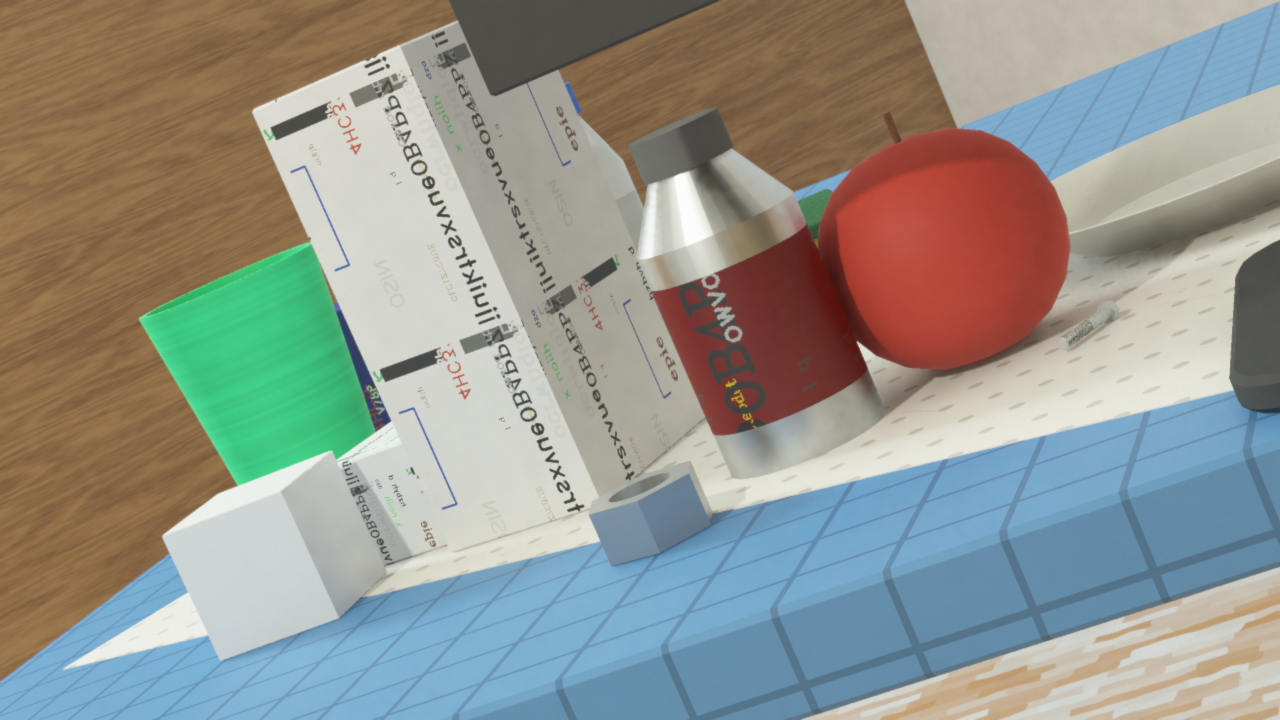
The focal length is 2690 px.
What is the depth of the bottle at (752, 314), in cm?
81.7
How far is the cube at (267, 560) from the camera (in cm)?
92.5
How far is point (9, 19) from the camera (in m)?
3.987
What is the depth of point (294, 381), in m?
1.038
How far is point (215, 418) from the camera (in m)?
1.045
